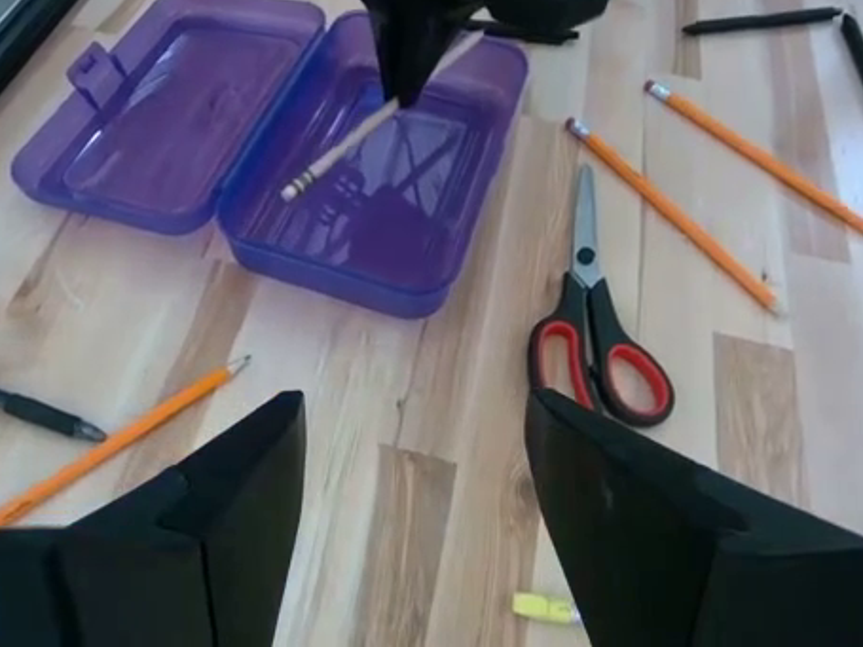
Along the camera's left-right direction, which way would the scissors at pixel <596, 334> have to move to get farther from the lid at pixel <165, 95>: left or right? Right.
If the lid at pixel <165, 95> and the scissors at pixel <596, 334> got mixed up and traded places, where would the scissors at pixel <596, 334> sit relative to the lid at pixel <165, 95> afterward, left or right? Left.
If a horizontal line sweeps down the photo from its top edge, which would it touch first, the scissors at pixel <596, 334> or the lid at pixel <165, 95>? The lid.
